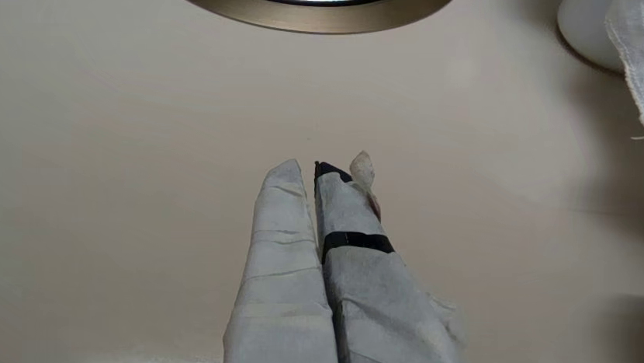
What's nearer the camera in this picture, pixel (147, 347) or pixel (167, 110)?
It's pixel (147, 347).
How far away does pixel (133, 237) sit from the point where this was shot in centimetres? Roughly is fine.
Somewhere near 24 cm.
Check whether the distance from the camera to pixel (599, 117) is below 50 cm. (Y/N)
Y
